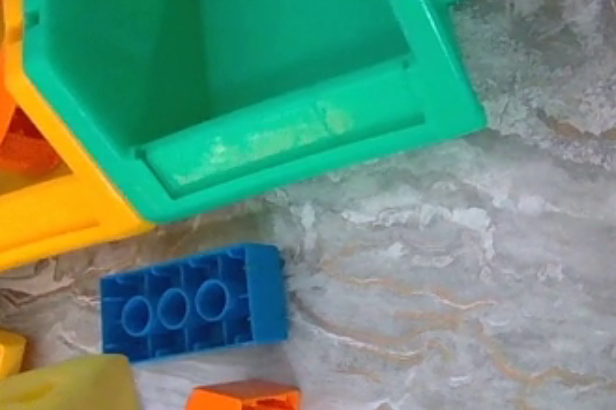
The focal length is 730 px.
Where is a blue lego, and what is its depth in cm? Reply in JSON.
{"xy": [212, 300], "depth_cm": 24.2}
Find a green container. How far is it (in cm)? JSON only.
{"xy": [240, 34], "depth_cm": 28.2}
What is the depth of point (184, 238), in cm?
27.6
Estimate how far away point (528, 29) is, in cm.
23.8
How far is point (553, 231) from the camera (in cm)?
22.0
